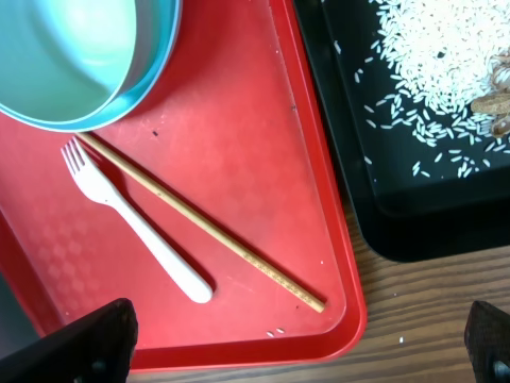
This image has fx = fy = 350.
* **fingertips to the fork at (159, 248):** 20 cm
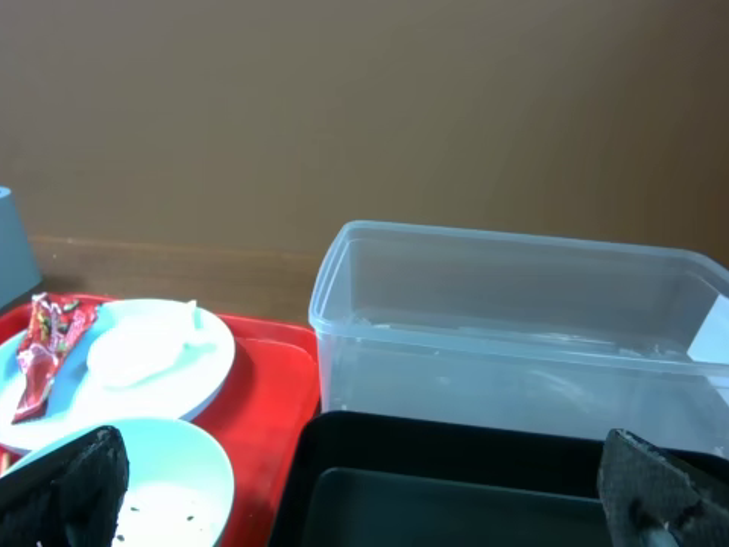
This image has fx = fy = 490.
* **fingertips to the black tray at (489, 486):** 25 cm
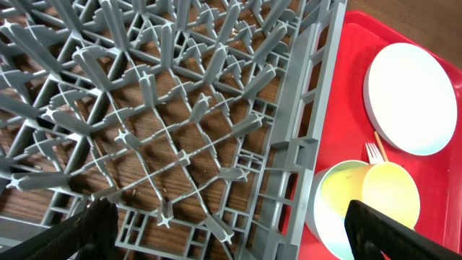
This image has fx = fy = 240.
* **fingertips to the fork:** 33 cm
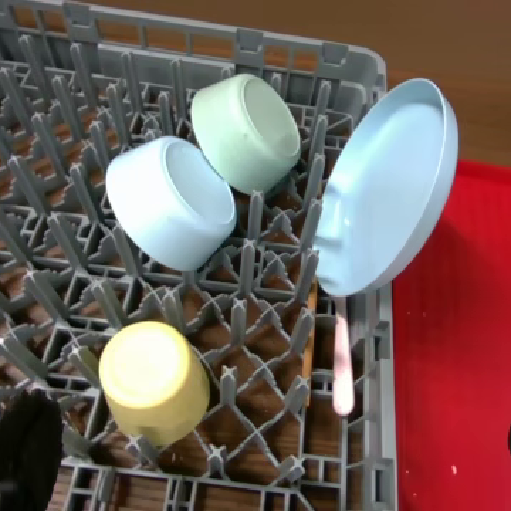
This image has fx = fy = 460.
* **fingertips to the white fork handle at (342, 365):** 31 cm
